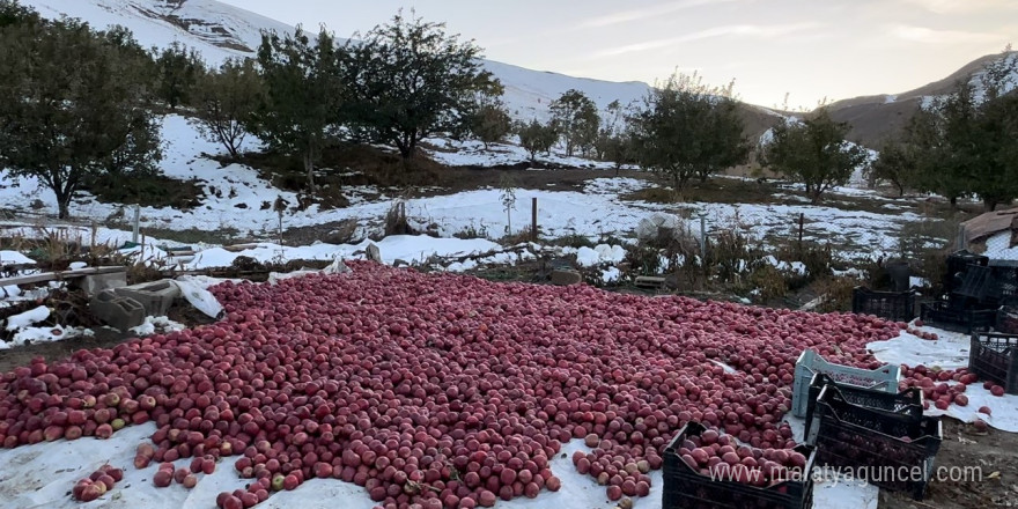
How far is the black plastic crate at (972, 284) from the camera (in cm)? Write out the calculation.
Edges: (953, 289), (990, 289)
Actual span ≈ 29.8 cm
Span in pixels = 990 − 953 = 37 px
Focal length ≈ 640 px
Distance = focal length × actual span / span in pixels = 640 × 29.8 / 37 = 515.5 cm
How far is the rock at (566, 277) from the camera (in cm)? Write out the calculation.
Edges: (550, 277), (581, 277)
Actual span ≈ 35.9 cm
Span in pixels = 581 − 550 = 31 px
Distance = focal length × actual span / span in pixels = 640 × 35.9 / 31 = 741.2 cm
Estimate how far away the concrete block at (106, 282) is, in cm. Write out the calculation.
Edges: (82, 287), (126, 274)
Actual span ≈ 38.5 cm
Span in pixels = √((126 − 82)² + (287 − 274)²) = 46 px
Distance = focal length × actual span / span in pixels = 640 × 38.5 / 46 = 535.7 cm
